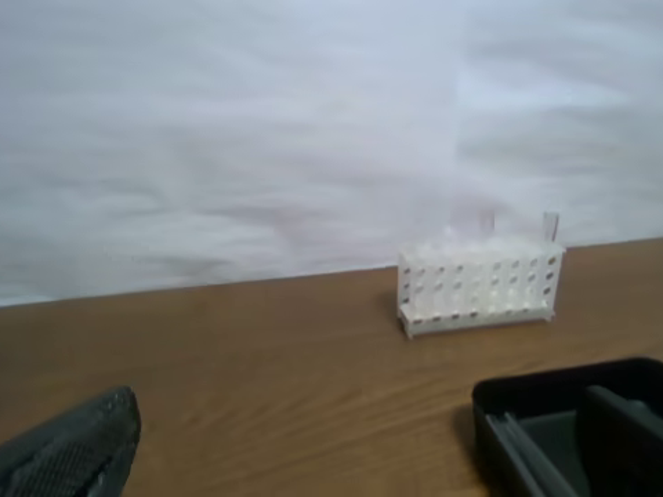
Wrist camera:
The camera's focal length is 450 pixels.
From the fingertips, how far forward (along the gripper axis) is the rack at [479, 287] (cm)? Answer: about 35.6 cm
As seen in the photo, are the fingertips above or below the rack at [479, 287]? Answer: below
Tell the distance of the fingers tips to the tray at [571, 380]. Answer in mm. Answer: about 340 mm
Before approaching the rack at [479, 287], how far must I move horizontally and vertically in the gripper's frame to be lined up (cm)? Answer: 12.7 cm right and 18.2 cm down
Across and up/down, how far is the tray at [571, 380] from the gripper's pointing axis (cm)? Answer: 17.5 cm right and 19.0 cm down
